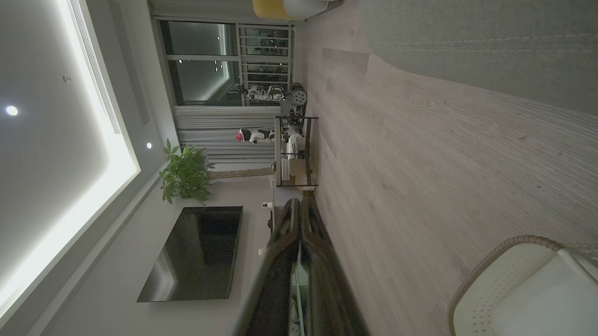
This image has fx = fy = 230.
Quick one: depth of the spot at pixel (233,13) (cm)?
321.8 centimetres.
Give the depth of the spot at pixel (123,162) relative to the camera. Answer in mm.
3470 millimetres.
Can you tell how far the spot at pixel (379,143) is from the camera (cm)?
104.6 centimetres.
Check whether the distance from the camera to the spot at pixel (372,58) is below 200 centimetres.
Yep.
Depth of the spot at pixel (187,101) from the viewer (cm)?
406.8 centimetres.
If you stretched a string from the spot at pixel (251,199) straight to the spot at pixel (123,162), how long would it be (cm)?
208.3 centimetres.
